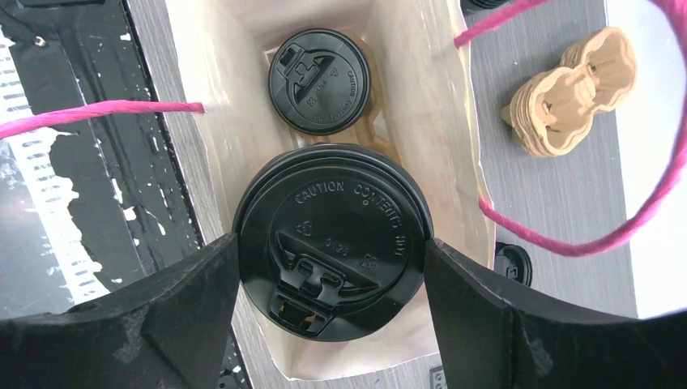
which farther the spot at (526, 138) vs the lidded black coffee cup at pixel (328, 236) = spot at (526, 138)
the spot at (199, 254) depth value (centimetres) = 11.5
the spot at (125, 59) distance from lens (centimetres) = 34.9
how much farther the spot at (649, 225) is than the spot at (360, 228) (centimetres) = 50.0
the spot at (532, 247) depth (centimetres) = 56.5
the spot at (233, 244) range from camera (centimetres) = 13.0
